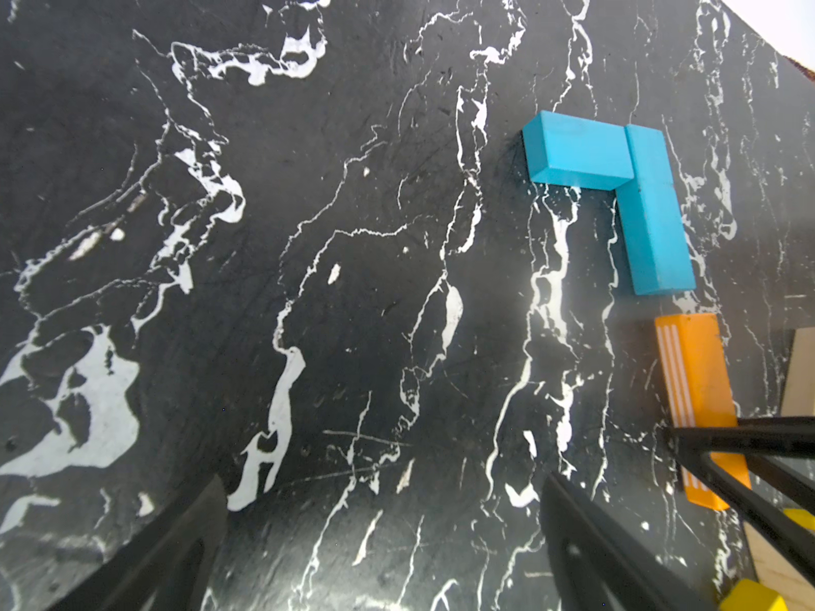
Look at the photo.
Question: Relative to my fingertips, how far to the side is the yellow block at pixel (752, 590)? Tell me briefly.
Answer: Around 18.4 centimetres right.

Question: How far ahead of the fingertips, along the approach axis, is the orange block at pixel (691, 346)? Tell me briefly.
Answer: Estimated 7.3 centimetres.

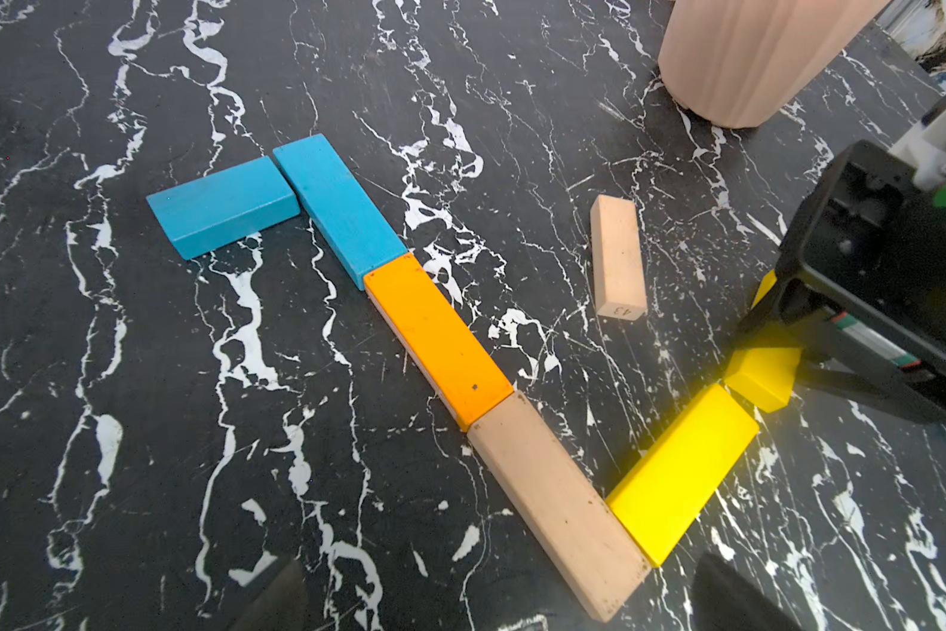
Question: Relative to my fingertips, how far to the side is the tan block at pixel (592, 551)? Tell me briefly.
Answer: Around 3.8 centimetres right.

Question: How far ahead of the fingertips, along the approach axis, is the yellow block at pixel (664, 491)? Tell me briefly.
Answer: Estimated 7.0 centimetres.

